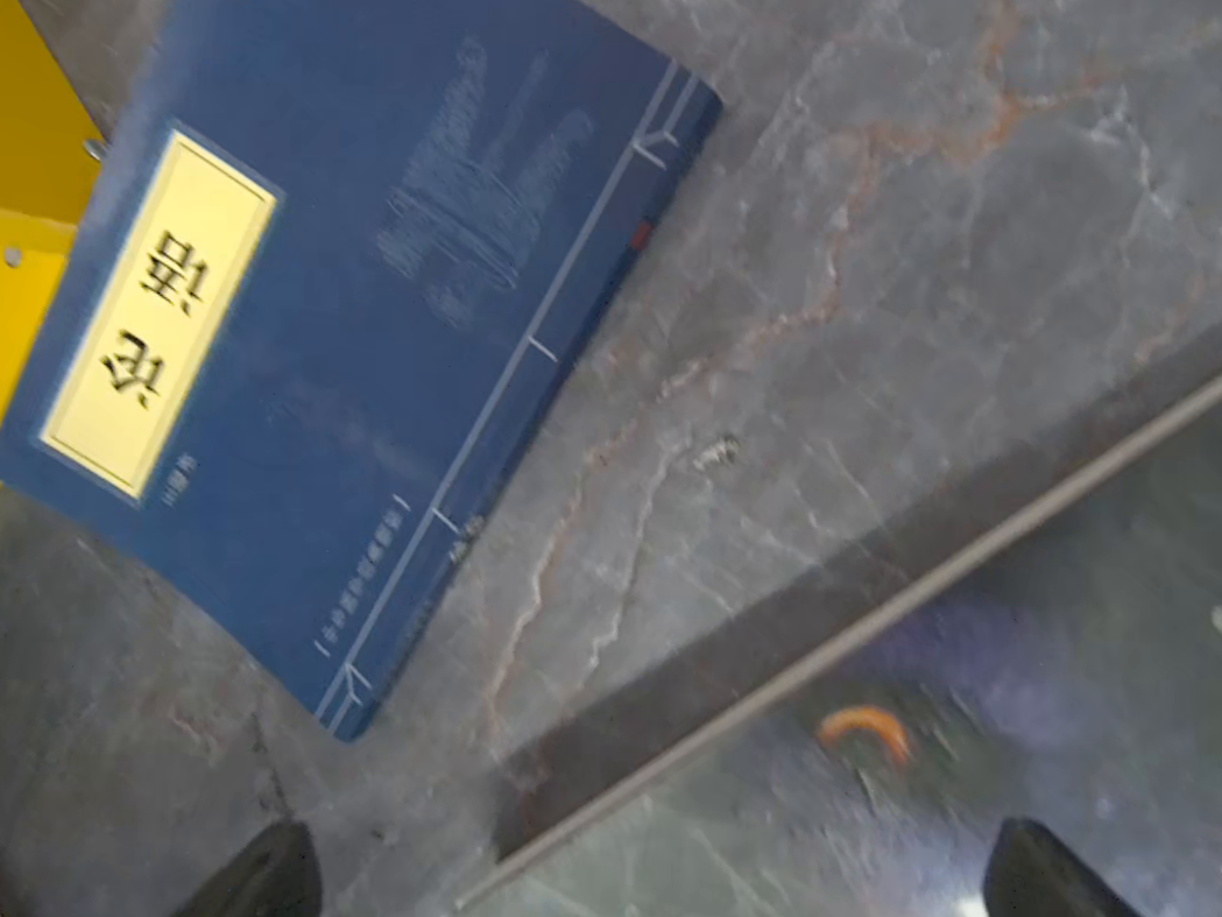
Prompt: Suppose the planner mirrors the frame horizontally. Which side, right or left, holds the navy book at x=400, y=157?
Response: right

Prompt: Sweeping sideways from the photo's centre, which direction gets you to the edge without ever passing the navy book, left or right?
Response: right

